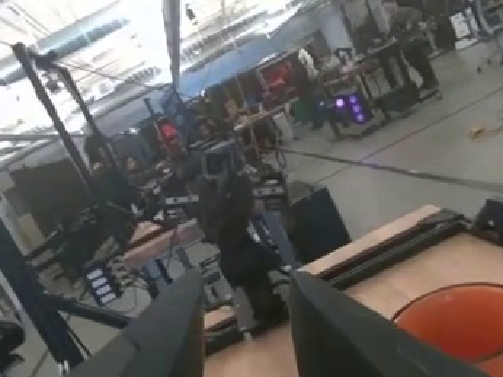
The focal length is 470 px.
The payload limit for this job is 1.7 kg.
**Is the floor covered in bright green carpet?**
No, the floor is plain grey.

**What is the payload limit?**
The payload limit is 1.7 kg.

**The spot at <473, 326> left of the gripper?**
no

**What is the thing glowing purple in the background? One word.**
Lights

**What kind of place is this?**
It is a large indoor workshop or robotics lab with several workstations.

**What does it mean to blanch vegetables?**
Boil briefly, then cool in ice water

